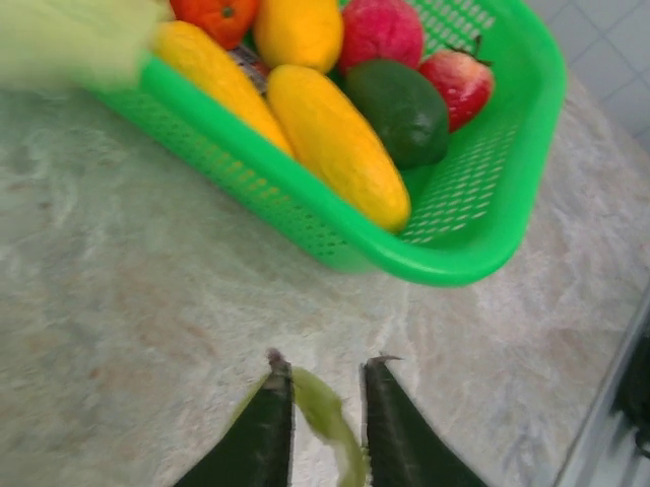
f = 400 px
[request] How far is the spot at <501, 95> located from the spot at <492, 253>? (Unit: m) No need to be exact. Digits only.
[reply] 0.18
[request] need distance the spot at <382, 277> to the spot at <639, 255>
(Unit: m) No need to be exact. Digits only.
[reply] 0.30
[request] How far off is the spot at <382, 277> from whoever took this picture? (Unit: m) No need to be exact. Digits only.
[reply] 0.27
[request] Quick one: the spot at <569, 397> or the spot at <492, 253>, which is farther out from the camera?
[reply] spot at <569, 397>
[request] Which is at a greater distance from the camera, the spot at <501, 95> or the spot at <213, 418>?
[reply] spot at <501, 95>
